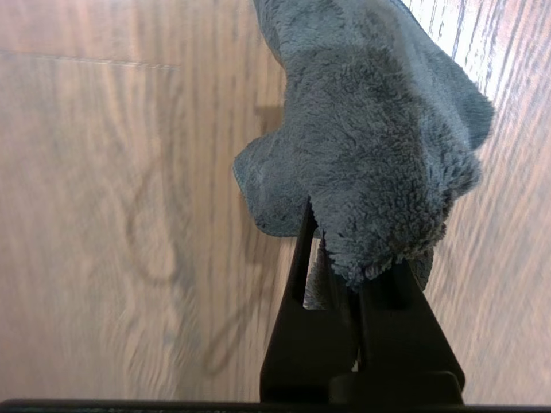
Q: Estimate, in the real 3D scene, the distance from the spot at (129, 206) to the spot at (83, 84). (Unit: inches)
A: 3.2 inches
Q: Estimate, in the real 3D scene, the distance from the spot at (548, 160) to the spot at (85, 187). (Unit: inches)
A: 12.0 inches
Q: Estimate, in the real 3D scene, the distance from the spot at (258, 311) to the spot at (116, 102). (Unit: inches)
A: 6.9 inches
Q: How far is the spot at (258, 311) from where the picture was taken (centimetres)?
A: 28.8 centimetres from the camera.
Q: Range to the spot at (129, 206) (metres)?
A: Estimated at 0.262 metres.
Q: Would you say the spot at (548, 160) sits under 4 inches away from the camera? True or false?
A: False.
